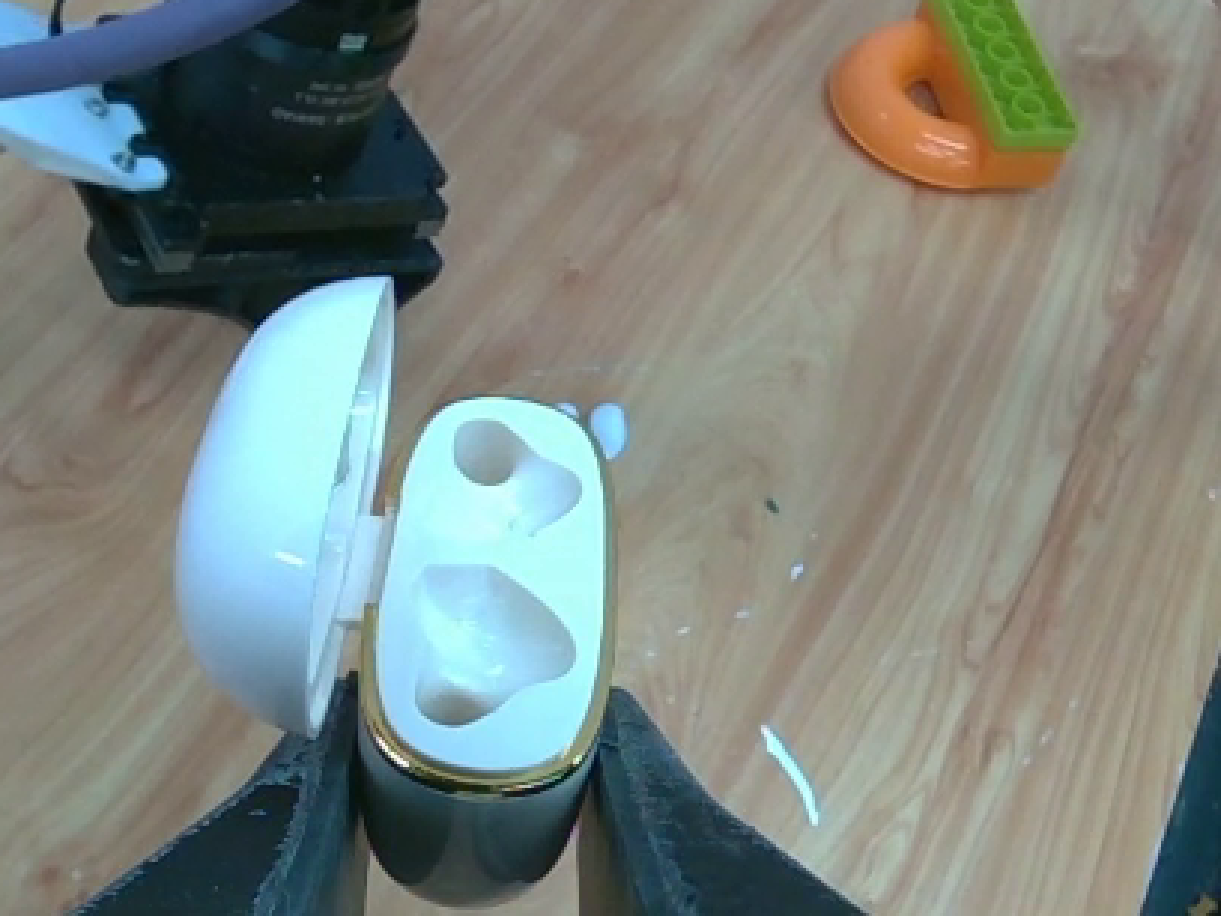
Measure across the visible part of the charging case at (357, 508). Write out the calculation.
Physical size: about 4.6 cm
Edge pixels: (231, 372), (590, 760)
Size in pixels = sqrt((590 - 231)^2 + (760 - 372)^2) = 529 px
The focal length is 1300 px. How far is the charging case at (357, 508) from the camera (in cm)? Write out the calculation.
Distance = focal length * physical size / size in pixels = 1300 * 4.6 / 529 = 11.3 cm
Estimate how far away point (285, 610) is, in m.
0.10
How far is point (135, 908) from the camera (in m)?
0.08
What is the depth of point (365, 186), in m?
0.34
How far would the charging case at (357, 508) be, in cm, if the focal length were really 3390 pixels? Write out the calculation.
Distance = focal length * physical size / size in pixels = 3390 * 4.6 / 529 = 29.5 cm
